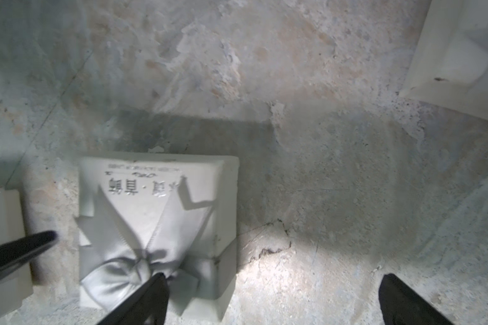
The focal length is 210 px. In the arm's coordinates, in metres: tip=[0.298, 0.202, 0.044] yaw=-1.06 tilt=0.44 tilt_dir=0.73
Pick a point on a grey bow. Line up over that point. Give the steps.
Grey bow: pixel (141, 271)
Going straight down, the gripper lands at: (279, 246)
Offset right in the picture ≈ -0.065 m
Offset up in the picture ≈ 0.001 m
Picture right, in the arm's axes = (cos(yaw), sin(yaw)) = (cos(-1.06), sin(-1.06)) = (0.489, -0.872)
Picture up, in the arm's axes = (-sin(yaw), cos(yaw)) = (0.872, 0.489)
Move = offset right * picture right + offset up * picture up = -0.065 * (0.489, -0.872) + 0.001 * (0.872, 0.489) = (-0.031, 0.057) m
Goal = tip + move = (0.298, 0.202) + (-0.031, 0.057) = (0.267, 0.259) m
Length of the move = sqrt((-0.031)^2 + 0.057^2) = 0.065 m
Lined up before moving (within 0.02 m)? 0.065 >= 0.02, so no
